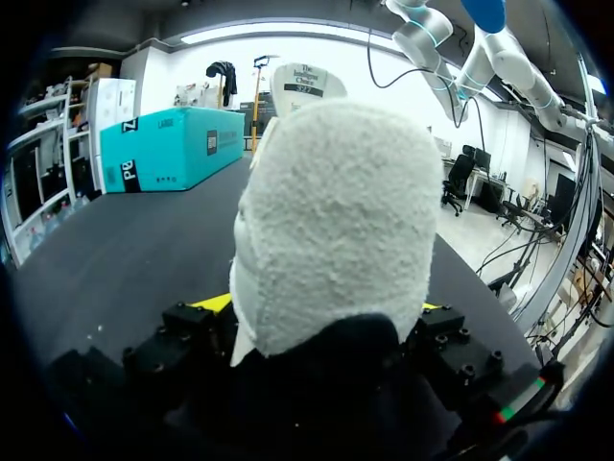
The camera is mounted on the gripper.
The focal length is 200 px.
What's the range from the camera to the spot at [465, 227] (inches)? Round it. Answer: Approx. 84 inches
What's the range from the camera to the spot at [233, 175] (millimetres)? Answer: Approx. 427 millimetres
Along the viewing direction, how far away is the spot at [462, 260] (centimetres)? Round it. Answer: Approx. 19 centimetres
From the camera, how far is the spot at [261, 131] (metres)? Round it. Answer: Approx. 2.42 metres
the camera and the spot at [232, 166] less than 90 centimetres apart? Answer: Yep
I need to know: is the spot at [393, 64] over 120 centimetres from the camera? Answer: Yep
